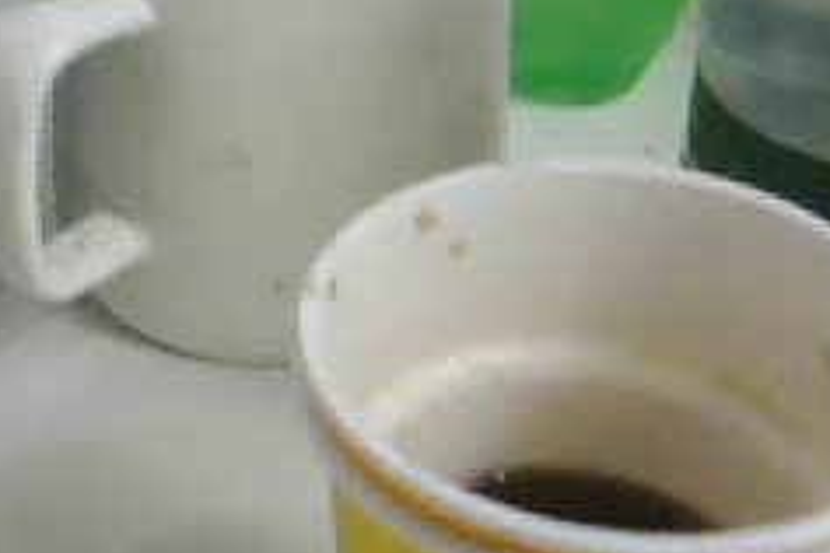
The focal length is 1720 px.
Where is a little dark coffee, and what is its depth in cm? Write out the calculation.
Pixel: (642, 509)
Endpoints: (471, 477), (716, 518)
Size in the image = √((716 - 471)² + (518 - 477)²) = 248 px
Real size ≈ 3.2 cm
Depth = focal length × real size / size in the image = 1720 × 3.2 / 248 = 22.2 cm
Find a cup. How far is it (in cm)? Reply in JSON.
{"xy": [271, 47], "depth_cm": 28.8}
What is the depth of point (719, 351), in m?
0.223
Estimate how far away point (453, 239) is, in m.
0.232
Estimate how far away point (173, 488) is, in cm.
29.6
